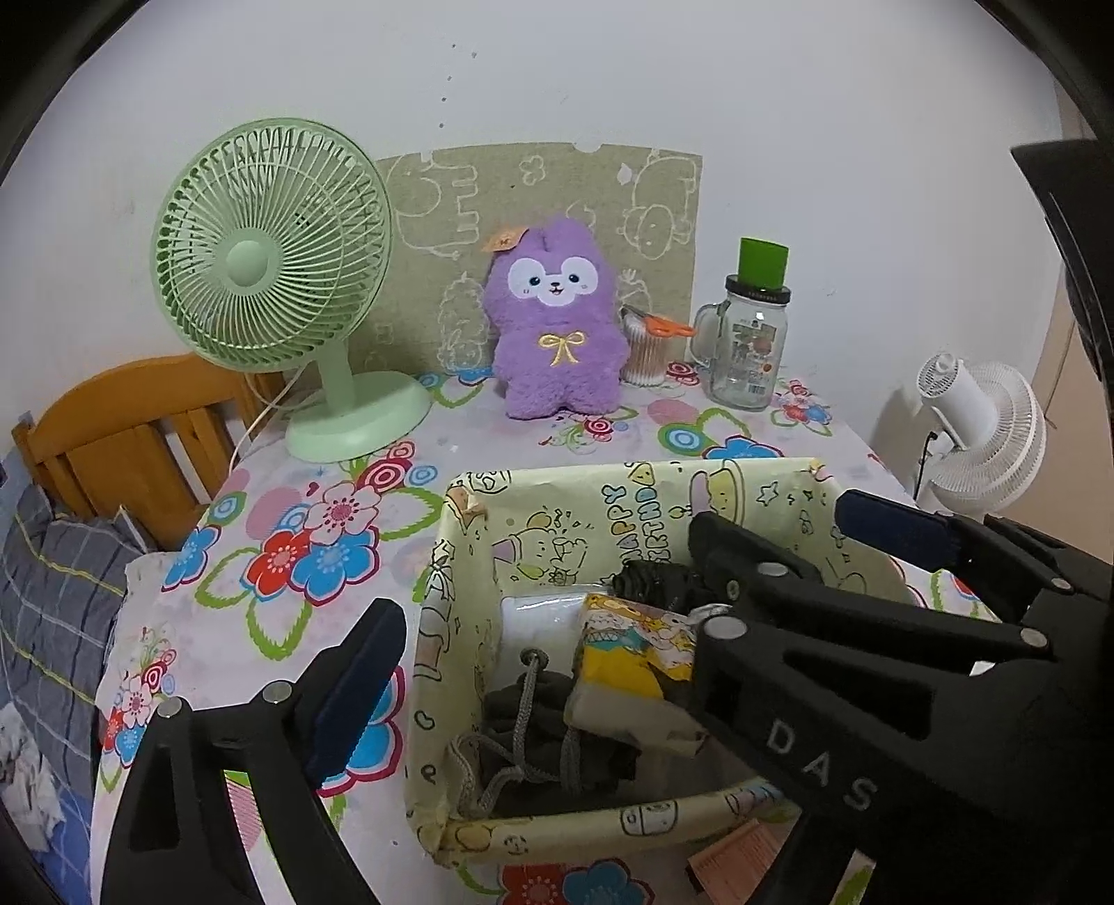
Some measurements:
**Now determine: the green desk fan or the purple plush toy, which is farther from the camera? Tell me briefly.**
It would be the purple plush toy.

**Grasp planning: width of the purple plush toy (mm)? Tell me briefly.**
Close to 119 mm.

